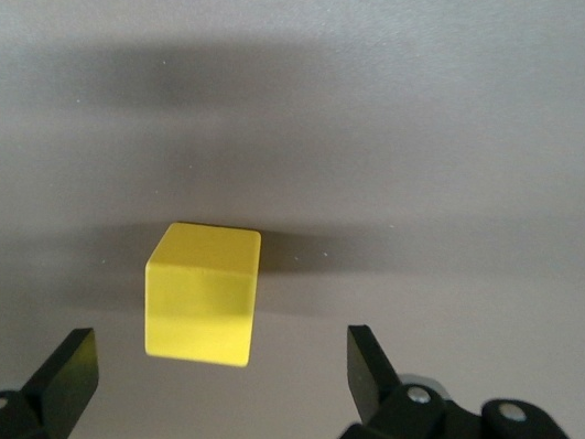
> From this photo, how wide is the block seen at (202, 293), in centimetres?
5.2
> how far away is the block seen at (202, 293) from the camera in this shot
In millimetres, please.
196
